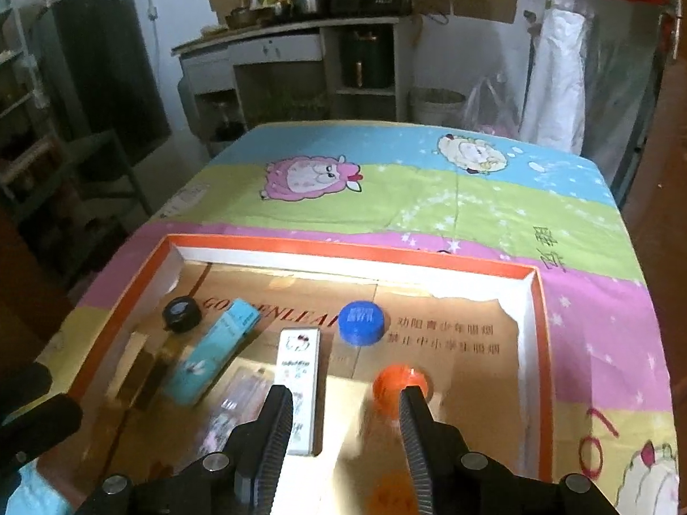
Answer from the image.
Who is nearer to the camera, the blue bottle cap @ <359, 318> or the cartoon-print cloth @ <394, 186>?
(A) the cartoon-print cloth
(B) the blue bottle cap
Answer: B
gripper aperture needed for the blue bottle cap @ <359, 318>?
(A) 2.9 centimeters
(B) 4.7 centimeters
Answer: A
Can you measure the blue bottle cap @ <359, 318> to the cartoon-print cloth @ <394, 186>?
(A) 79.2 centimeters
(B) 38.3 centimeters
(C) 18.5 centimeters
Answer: C
